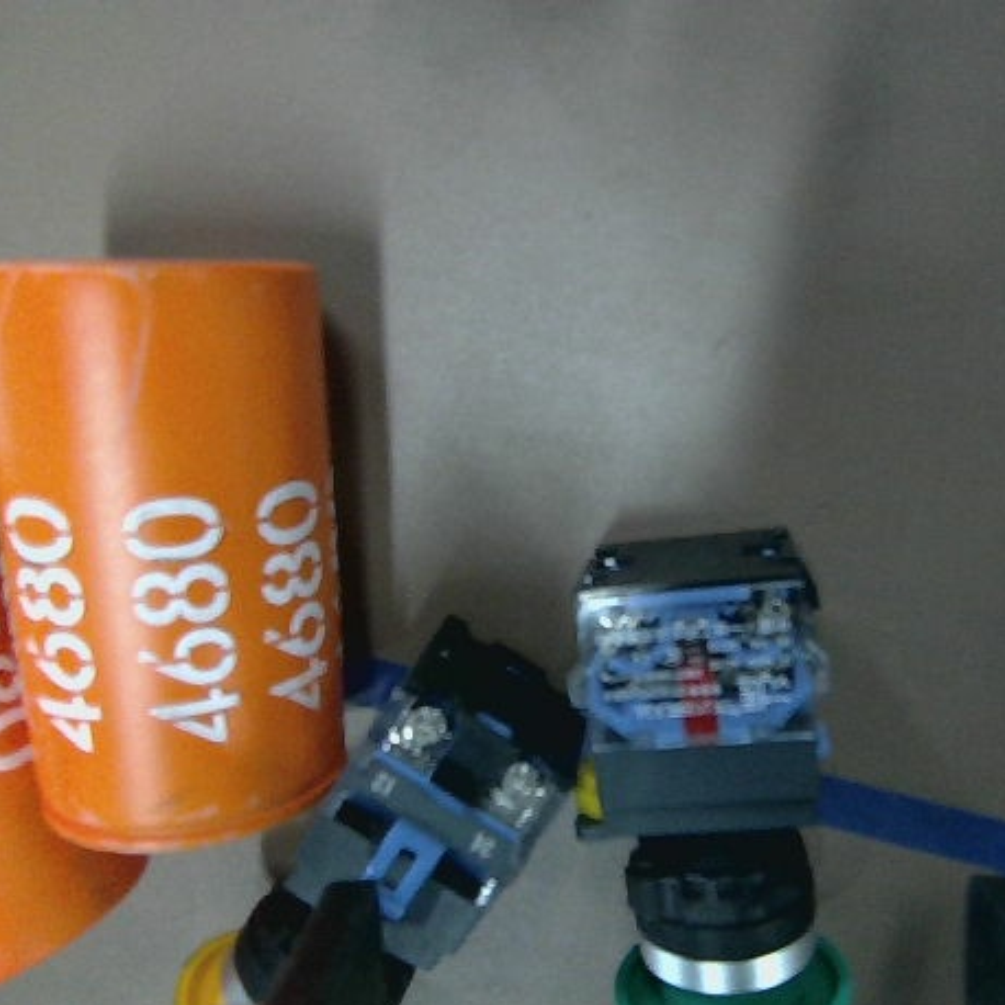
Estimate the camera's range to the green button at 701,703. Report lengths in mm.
About 145 millimetres.
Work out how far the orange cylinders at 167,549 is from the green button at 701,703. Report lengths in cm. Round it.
It comes to 8 centimetres.
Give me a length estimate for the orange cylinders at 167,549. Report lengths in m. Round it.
Roughly 0.08 metres at its longest.
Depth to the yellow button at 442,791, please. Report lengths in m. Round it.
The camera is 0.15 metres from the yellow button at 442,791.
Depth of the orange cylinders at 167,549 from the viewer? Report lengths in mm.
The camera is 132 millimetres from the orange cylinders at 167,549.
